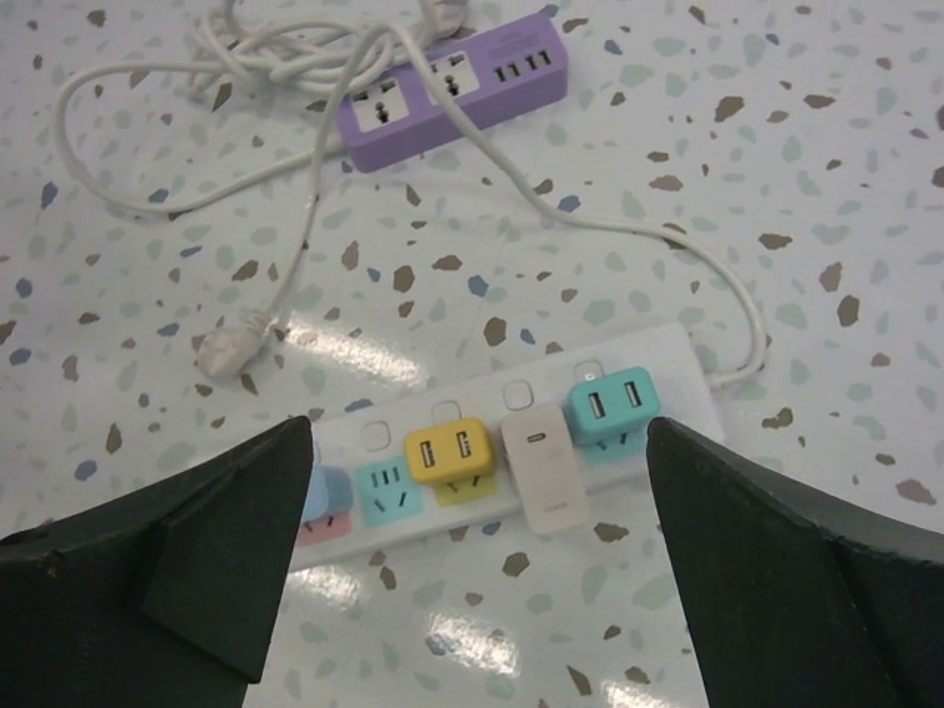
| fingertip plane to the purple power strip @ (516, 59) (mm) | 313 |
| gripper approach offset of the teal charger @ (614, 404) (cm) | 7.9 |
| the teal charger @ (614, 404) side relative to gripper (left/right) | right |
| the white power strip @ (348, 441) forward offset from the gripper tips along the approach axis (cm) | 9.4 |
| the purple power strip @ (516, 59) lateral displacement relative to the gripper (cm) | right: 2.3 |
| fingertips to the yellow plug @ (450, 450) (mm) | 130 |
